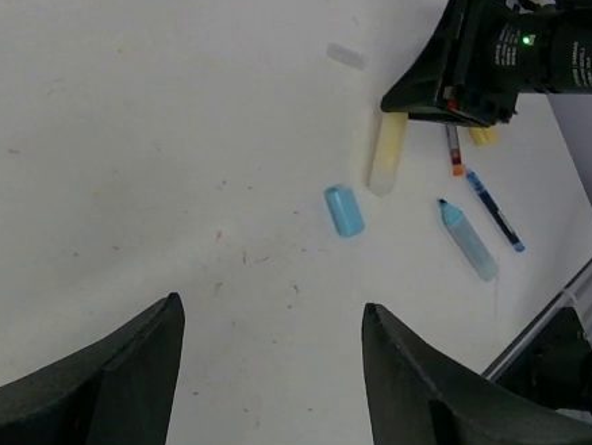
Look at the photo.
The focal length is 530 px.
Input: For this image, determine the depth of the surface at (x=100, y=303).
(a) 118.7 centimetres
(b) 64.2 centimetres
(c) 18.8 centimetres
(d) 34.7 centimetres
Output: d
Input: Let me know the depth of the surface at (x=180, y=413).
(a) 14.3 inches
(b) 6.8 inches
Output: a
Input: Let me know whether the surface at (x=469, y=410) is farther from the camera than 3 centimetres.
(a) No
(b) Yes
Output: b
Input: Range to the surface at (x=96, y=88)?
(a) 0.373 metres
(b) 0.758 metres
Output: a
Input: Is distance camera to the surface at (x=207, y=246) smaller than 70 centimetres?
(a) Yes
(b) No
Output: a
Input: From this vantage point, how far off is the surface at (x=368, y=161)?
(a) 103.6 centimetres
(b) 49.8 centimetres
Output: b
